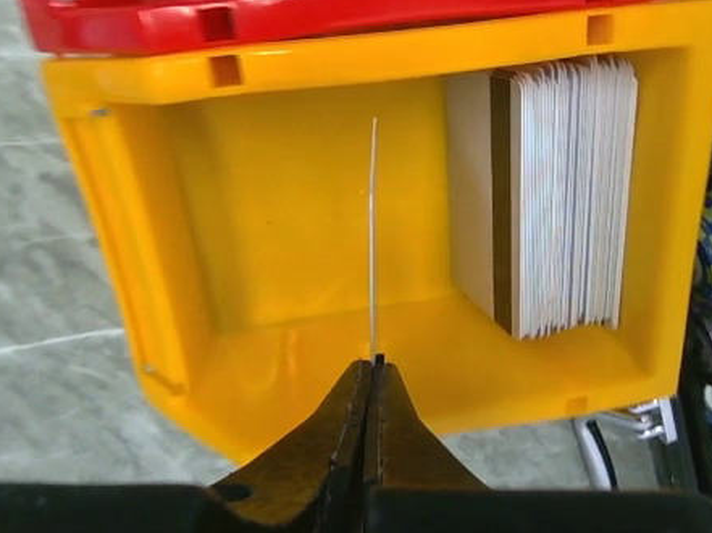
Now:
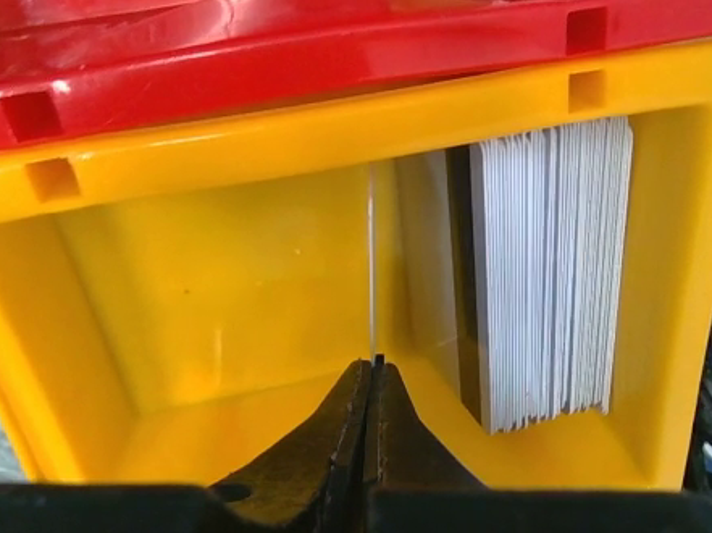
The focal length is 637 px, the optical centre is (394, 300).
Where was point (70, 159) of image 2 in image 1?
[238, 55]
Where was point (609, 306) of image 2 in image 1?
[618, 227]
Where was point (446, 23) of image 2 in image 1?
out of view
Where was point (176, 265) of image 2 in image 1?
[263, 198]
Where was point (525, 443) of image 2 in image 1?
[547, 349]
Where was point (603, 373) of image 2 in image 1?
[612, 289]
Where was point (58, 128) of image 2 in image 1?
[232, 34]
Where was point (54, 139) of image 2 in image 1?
[227, 42]
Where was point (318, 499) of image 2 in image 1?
on the gripper
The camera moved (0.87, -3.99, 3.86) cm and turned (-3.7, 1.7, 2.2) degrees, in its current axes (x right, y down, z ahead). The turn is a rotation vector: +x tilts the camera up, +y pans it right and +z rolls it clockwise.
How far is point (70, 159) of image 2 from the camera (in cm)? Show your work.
Same point in image 1: (238, 55)
Lens distortion: small
With the camera's turn undone = (238, 55) rotated by (3.7, -1.7, -2.2) degrees = (203, 11)
Disparity in y = 11 − 159 = -148 px
Pixels from centre = 11 − 300 = -289 px
Depth = (focal length × move down − pixels from centre × move ahead) ÷ disparity = (637 × (-3.99) − (-289) × 3.86) ÷ (-148) = (-2541.63 − (-1115.54)) ÷ (-148) = -1426.09 ÷ (-148) = 9.6 cm
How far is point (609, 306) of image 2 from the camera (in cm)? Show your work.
Same point in image 1: (618, 227)
Lens distortion: small
With the camera's turn undone = (618, 227) rotated by (3.7, -1.7, -2.2) degrees = (595, 178)
Disparity in y = 178 − 306 = -128 px
Pixels from centre = 178 − 300 = -122 px
Depth = (focal length × move down − pixels from centre × move ahead) ÷ disparity = (637 × (-3.99) − (-122) × 3.86) ÷ (-128) = (-2541.63 − (-470.92)) ÷ (-128) = -2070.71 ÷ (-128) = 16.2 cm
